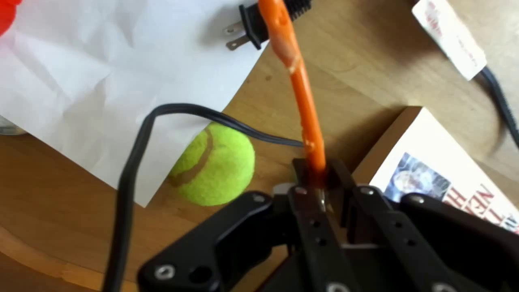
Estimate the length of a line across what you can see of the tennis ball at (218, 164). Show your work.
True span ≈ 5.6 cm
Endpoints: (191, 201), (242, 133)
Span in pixels = √((242 - 191)² + (201 - 133)²) = 85 px
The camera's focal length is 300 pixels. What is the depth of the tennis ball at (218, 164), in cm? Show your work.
Distance from the camera = focal length × true span / span in pixels = 300 × 5.6 / 85 = 19.8 cm
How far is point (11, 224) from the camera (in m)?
0.27
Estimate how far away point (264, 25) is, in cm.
18.5
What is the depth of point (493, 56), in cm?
22.4
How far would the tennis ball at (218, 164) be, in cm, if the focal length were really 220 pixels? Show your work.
Distance from the camera = focal length × true span / span in pixels = 220 × 5.6 / 85 = 14.5 cm
